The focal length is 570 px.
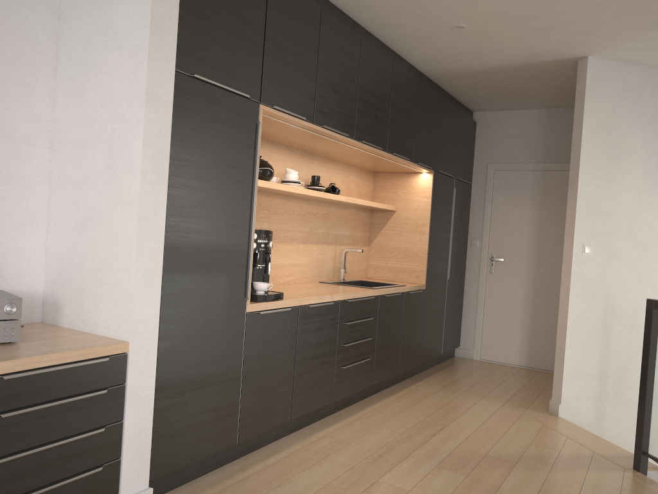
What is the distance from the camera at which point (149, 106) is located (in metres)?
2.33

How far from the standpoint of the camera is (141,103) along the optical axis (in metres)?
2.32

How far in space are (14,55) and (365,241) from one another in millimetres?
3534

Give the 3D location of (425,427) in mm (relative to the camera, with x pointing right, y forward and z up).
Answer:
(649, 3827, -1210)

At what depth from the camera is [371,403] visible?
4291 millimetres

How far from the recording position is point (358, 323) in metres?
4.11

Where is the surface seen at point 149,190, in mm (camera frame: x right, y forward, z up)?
(-744, 2361, 233)

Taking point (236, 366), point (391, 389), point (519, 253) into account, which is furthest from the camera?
point (519, 253)

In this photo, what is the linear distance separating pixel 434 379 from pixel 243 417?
261 cm

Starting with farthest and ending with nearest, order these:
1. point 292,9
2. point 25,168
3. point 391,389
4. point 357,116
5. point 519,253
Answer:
point 519,253
point 391,389
point 357,116
point 292,9
point 25,168

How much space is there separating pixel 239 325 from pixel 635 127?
3406 millimetres

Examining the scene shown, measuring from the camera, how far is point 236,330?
2921mm

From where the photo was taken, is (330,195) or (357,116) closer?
(357,116)

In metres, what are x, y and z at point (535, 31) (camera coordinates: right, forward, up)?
(1.38, 3.82, 1.44)

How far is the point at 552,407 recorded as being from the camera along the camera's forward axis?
4.35 metres

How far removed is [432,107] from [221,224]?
2.95m

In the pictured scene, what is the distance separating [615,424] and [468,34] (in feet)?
10.3

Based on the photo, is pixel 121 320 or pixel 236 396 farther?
pixel 236 396

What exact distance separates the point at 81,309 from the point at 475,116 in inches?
194

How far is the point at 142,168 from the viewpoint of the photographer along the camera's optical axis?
2321 millimetres

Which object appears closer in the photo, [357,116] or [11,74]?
[11,74]

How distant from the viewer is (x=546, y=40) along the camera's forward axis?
13.1ft

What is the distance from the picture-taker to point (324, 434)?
355 cm
